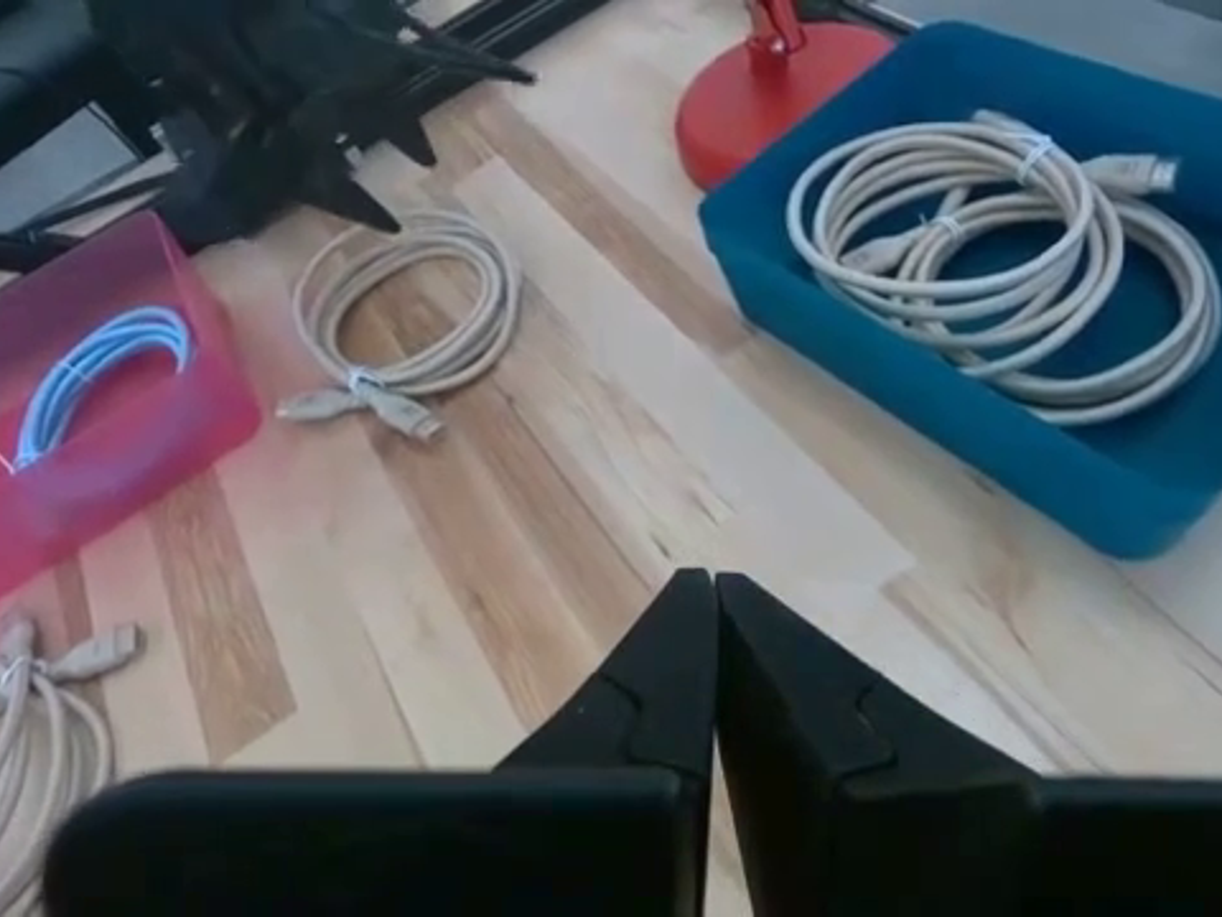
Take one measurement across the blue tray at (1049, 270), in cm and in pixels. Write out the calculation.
Actual span ~ 19.5 cm
Edge pixels: (937, 440), (1170, 87)
Span in the image = sqrt((1170 - 937)**2 + (440 - 87)**2) = 423 px
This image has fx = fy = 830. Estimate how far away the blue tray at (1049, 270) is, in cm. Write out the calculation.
Depth = focal length * actual span / span in the image = 830 * 19.5 / 423 = 38.3 cm
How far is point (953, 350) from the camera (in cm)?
35.8
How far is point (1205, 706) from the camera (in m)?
0.291
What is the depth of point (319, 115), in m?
0.425
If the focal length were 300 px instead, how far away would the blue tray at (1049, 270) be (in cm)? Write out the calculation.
Depth = focal length * actual span / span in the image = 300 * 19.5 / 423 = 13.8 cm
